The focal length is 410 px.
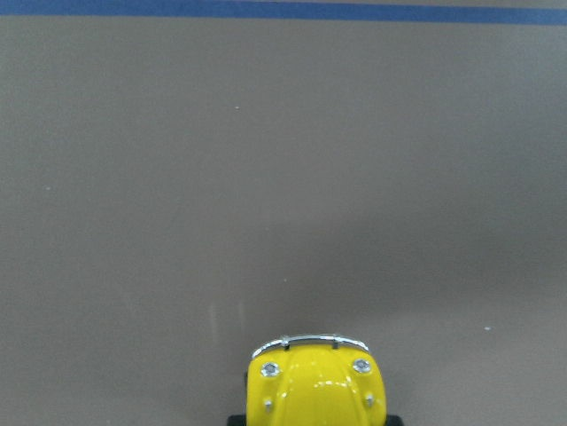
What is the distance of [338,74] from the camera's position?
0.21 m

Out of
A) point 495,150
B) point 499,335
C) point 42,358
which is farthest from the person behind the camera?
point 495,150

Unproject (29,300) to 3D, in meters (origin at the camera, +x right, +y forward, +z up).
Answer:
(-0.105, 0.170, -0.036)

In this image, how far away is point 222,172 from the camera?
0.629ft

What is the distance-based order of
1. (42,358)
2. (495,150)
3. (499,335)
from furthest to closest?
(495,150) → (499,335) → (42,358)

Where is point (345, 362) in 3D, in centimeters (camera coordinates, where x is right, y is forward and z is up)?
(2.0, 13.3, -4.8)

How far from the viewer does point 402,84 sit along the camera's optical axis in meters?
0.21

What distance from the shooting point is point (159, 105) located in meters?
0.20

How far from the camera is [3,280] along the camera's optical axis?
0.561ft

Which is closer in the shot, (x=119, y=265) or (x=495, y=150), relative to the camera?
(x=119, y=265)

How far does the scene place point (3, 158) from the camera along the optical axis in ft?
0.60

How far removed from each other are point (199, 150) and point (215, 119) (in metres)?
0.02

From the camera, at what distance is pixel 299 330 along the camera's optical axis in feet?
0.59

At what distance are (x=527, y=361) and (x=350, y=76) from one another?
0.16 metres

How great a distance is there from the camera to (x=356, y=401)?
4.98 inches

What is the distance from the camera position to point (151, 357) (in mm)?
170

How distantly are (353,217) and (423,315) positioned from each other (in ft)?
0.18

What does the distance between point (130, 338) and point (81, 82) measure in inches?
4.78

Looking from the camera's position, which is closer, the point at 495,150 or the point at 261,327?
the point at 261,327

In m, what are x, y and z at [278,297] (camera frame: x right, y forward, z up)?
(-0.002, 0.181, -0.036)

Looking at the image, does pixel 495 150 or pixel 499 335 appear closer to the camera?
pixel 499 335

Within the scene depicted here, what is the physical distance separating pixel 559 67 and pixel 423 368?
0.18m
